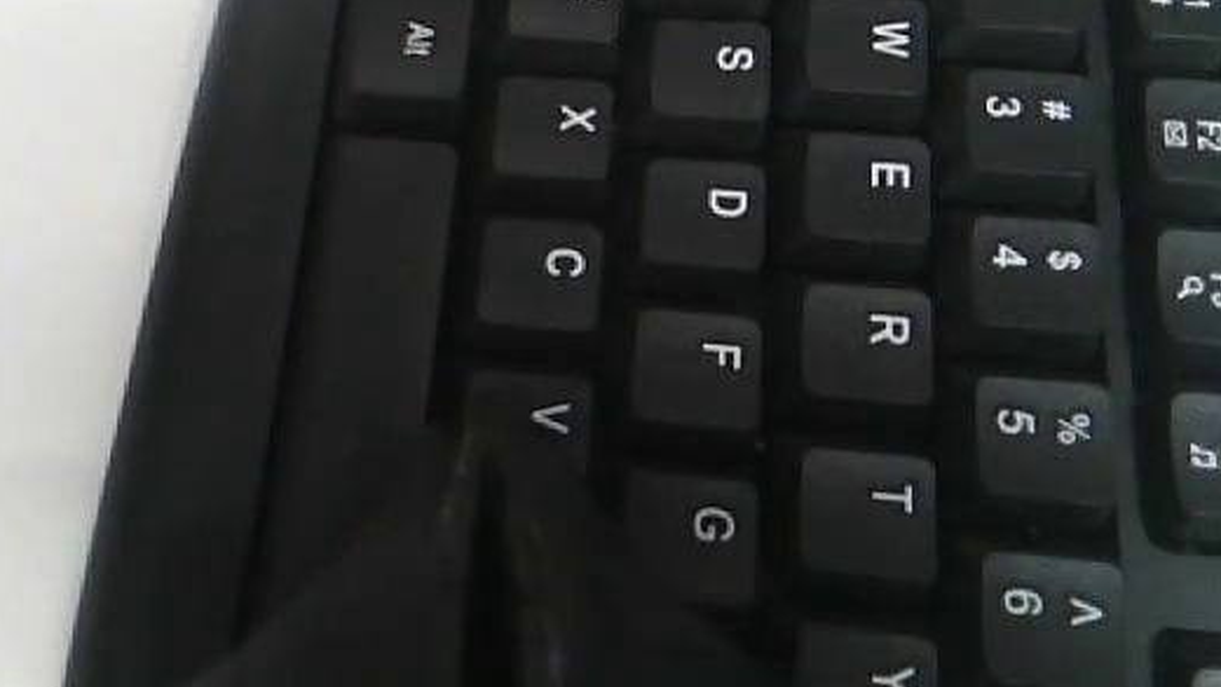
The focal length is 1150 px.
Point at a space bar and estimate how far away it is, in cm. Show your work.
Location: (376, 247)
Edge pixels: (289, 376), (428, 401)
Apparent span = sqrt((428 - 289)^2 + (401 - 376)^2) = 141 px
True span ≈ 1.7 cm
Depth = focal length * true span / apparent span = 1150 * 1.7 / 141 = 13.9 cm
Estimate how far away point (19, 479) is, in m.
0.151
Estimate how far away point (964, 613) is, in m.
0.123
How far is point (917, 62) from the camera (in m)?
0.144
